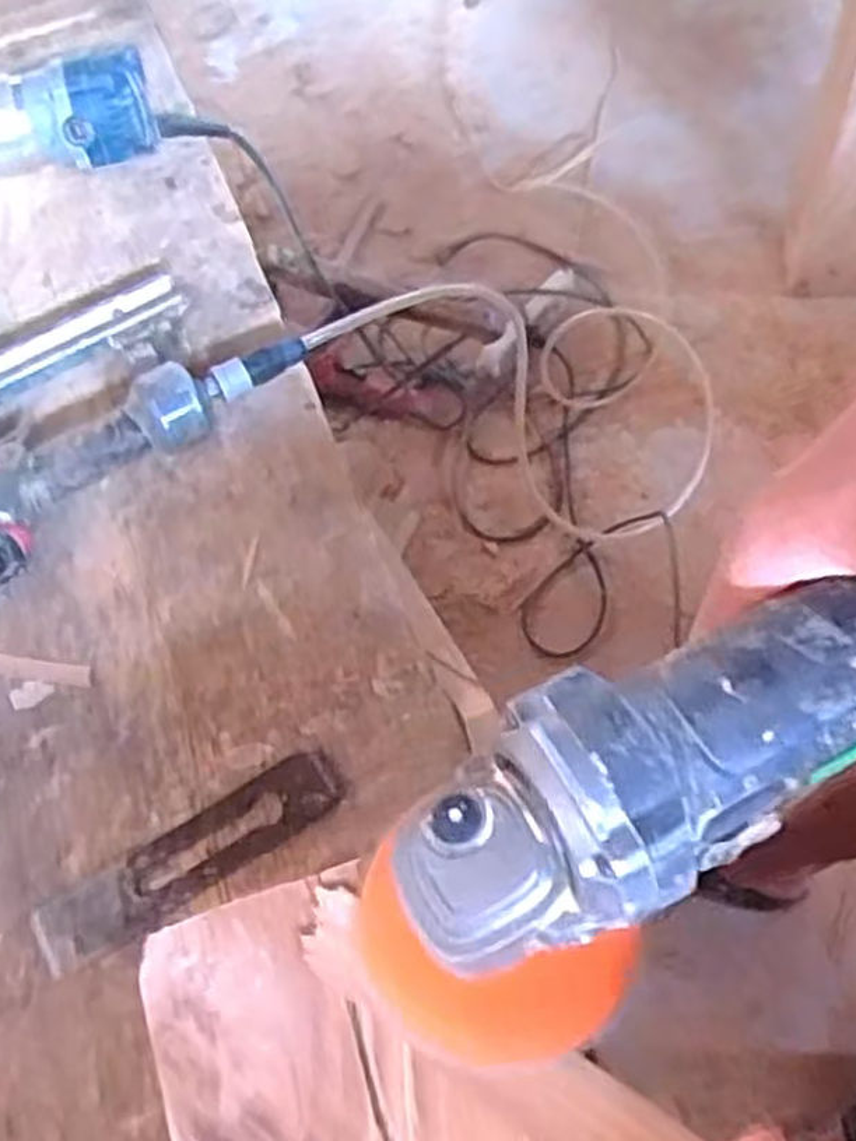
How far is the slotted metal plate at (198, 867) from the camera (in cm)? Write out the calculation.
Opposite edges: (40, 951), (340, 772)
True size ~ 18.7 cm
Apparent size = sqrt((340 - 40)**2 + (951 - 772)**2) = 349 px
Focal length ~ 1030 px
Depth = focal length * true size / apparent size = 1030 * 18.7 / 349 = 55.2 cm
